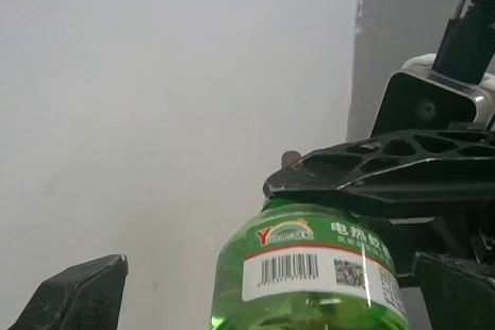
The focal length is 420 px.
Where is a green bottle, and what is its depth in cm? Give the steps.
Location: (309, 326)
Endpoints: (215, 290), (404, 313)
Size in the image = √((404 − 215)² + (313 − 290)²) = 190 px
Physical size ≈ 4.1 cm
Distance = focal length × physical size / size in the image = 420 × 4.1 / 190 = 9.1 cm
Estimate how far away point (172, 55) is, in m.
0.312
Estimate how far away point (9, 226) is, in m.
0.219
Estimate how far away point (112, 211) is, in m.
0.281
